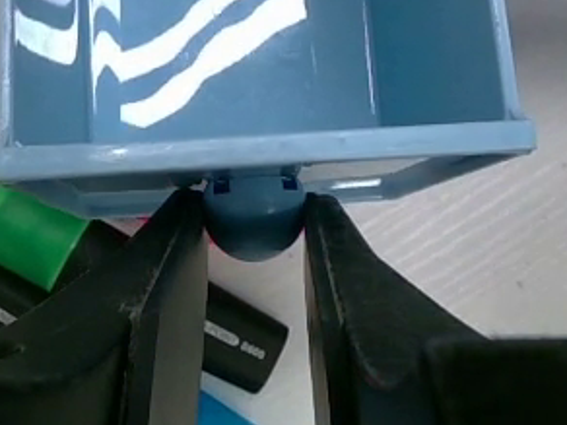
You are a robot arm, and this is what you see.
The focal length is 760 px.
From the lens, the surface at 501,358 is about 1.4 inches away.
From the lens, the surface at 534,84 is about 10.8 inches away.
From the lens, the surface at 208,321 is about 9.6 inches away.
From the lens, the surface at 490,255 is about 10.5 inches away.
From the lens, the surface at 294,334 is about 10.2 inches away.
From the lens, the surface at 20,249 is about 9.4 inches away.
